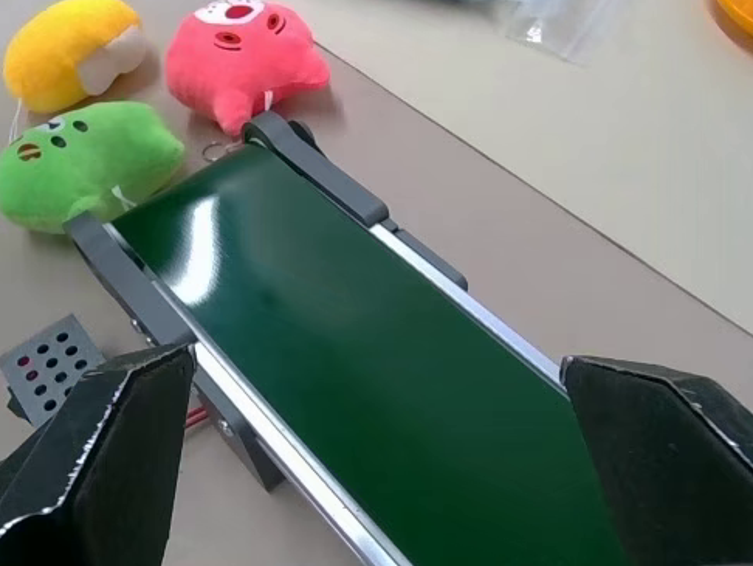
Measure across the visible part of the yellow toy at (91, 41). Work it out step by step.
Physical span: about 9.9 cm
Opposite edges: (6, 84), (139, 18)
Span in the image = sqrt((139 - 6)^2 + (84 - 18)^2) = 148 px
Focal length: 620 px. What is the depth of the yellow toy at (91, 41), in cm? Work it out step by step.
Depth = focal length * physical span / span in the image = 620 * 9.9 / 148 = 41.5 cm
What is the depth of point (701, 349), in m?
0.288
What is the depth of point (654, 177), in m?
0.351
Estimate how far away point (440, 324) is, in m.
0.224
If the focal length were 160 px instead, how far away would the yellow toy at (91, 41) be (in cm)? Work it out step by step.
Depth = focal length * physical span / span in the image = 160 * 9.9 / 148 = 10.7 cm
